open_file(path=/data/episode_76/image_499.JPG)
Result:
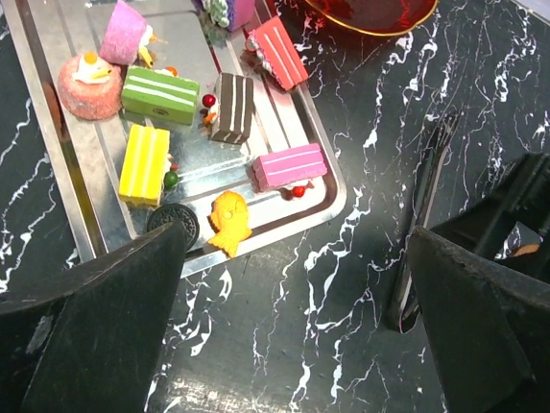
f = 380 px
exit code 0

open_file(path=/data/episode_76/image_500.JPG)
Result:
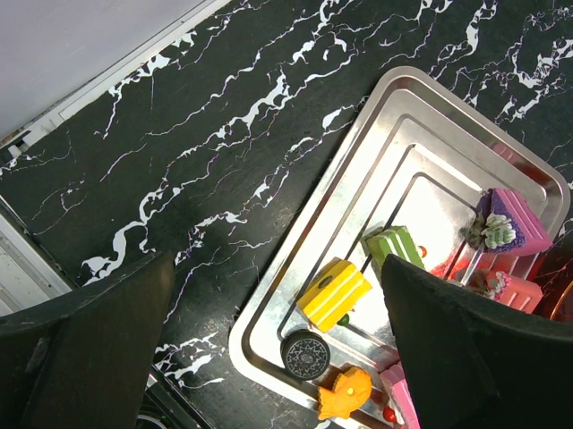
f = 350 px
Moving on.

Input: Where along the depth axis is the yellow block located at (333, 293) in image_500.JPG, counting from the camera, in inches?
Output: Looks like 12.6 in.
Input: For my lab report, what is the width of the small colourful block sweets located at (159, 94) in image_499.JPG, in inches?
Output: I'd put it at 1.7 in.
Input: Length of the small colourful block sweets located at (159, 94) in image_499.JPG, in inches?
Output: I make the small colourful block sweets located at (159, 94) in image_499.JPG about 2.5 in.
